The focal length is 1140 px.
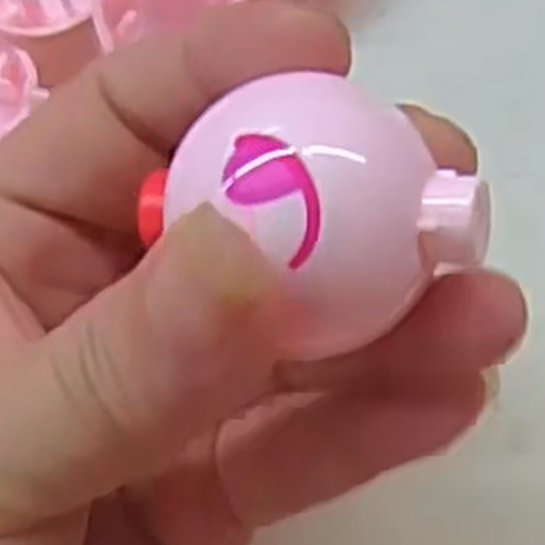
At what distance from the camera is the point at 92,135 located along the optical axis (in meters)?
0.163

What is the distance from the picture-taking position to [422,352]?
0.487ft

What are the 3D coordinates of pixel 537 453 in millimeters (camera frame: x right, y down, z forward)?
(51, 35, 214)

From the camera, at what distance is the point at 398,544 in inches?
8.37

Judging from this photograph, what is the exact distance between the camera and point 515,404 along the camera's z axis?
0.708 ft

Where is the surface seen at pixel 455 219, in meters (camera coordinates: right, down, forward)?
(0.021, -0.006, 0.134)

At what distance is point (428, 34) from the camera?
0.228 meters

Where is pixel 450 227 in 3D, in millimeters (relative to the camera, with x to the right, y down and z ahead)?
(21, -5, 134)

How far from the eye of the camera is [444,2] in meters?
0.230

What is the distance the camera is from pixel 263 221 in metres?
0.127

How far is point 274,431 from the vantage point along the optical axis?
164 mm

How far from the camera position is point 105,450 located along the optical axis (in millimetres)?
133
